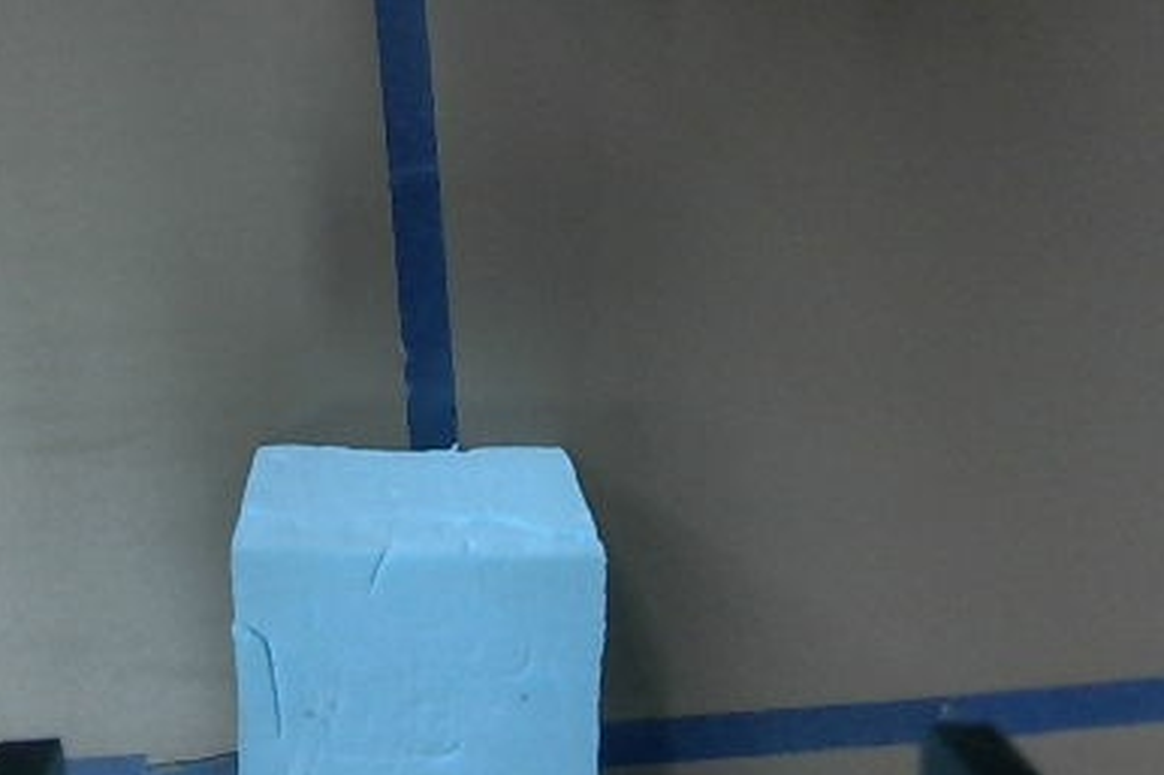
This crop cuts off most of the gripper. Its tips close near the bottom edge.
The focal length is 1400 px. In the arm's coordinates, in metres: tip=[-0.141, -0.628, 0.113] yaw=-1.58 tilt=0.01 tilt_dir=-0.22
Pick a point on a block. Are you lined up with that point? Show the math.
Block: at (417, 589)
Where the gripper would land: (456, 580)
Gap right in the image ≈ -0.006 m
Gap up in the image ≈ -0.002 m
Image right, in the arm's axes = (cos(yaw), sin(yaw)) = (cos(-1.58), sin(-1.58)) = (-0.009, -1.000)
Image up, in the arm's axes = (-sin(yaw), cos(yaw)) = (1.000, -0.009)
Move = gap right · image right + gap up · image up = -0.006 · (-0.009, -1.000) + (-0.002) · (1.000, -0.009) = (-0.002, 0.006) m
New position = tip + move = (-0.141, -0.628) + (-0.002, 0.006) = (-0.143, -0.622) m
Distance to move = √((-0.002)² + 0.006²) = 0.006 m
Lined up (within 0.02 m)? 0.006 < 0.02, so yes
